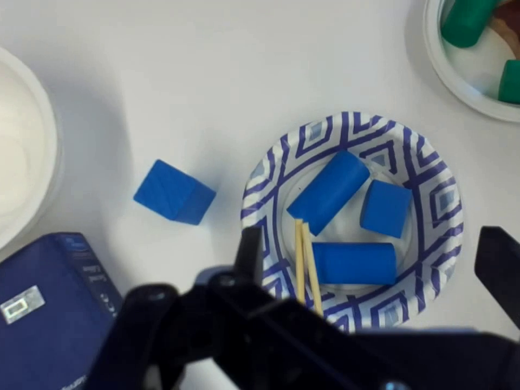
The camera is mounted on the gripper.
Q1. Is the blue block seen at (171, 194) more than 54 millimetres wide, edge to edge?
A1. No

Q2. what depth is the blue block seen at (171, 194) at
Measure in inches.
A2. 9.4 inches

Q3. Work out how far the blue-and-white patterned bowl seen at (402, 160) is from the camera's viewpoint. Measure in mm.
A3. 266 millimetres

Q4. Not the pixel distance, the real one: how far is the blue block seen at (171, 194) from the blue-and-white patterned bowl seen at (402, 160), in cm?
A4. 15.1 centimetres

